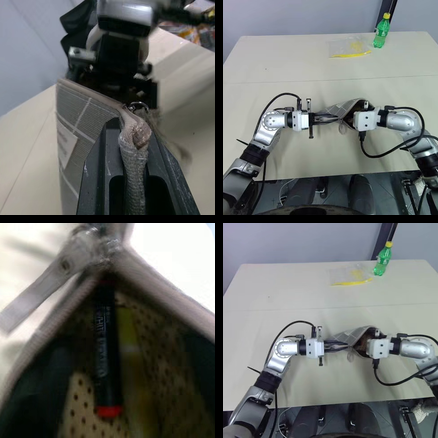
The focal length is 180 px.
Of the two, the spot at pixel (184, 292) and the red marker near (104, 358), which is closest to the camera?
The spot at pixel (184, 292).
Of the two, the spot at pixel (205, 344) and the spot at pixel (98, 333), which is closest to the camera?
The spot at pixel (205, 344).
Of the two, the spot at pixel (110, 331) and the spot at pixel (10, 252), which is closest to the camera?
The spot at pixel (110, 331).
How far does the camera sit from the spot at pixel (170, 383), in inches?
5.0 in.
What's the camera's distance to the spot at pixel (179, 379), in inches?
4.9 in.
